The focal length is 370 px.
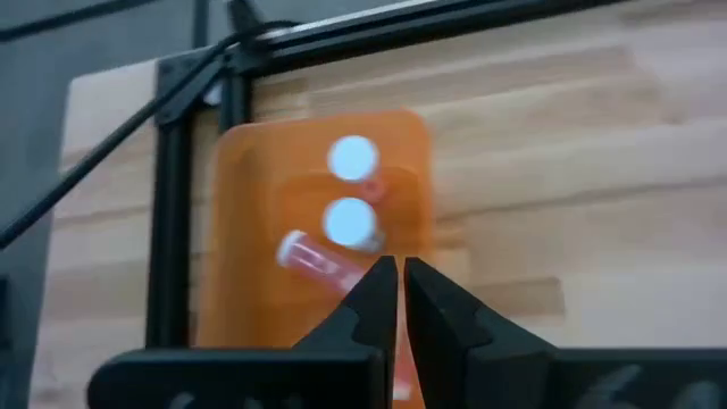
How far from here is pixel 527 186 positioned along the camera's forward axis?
0.790 ft

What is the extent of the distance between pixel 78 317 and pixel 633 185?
0.41 meters

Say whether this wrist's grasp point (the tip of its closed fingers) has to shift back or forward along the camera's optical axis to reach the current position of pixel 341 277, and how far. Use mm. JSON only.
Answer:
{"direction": "forward", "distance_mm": 136}

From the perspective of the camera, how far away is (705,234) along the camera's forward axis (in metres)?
0.21

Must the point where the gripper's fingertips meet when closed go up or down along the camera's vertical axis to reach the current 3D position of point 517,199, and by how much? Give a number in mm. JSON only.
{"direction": "up", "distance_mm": 25}

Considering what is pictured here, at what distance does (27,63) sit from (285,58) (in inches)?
77.66

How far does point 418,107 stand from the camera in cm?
26.8

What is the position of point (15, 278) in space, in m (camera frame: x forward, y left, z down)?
(1.278, 1.233, 0.249)

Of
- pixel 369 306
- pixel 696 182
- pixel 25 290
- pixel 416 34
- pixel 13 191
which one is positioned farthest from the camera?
pixel 13 191

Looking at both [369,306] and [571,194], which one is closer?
[369,306]

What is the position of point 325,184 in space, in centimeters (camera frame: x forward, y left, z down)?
(27.0, 3.0, -1.7)

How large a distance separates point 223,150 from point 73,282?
19.4 cm

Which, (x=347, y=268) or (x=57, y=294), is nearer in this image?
(x=347, y=268)

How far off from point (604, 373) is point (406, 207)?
0.22 m

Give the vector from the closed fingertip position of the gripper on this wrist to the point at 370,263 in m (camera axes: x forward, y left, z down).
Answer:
(0.141, 0.007, 0.018)

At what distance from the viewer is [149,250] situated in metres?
0.27

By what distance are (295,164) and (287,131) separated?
0.04 metres

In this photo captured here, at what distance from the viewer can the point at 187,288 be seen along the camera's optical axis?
272 mm

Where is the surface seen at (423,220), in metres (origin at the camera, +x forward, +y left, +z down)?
(0.250, -0.038, 0.009)

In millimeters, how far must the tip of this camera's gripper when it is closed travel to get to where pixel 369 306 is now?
38

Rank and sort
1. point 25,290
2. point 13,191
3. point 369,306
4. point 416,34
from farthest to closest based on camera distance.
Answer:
point 13,191
point 25,290
point 416,34
point 369,306

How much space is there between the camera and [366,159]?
0.20m

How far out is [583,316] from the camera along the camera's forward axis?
0.22 meters

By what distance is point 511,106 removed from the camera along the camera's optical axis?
0.835 feet

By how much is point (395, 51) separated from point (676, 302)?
9.65 inches

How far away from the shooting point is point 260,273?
26.0 cm
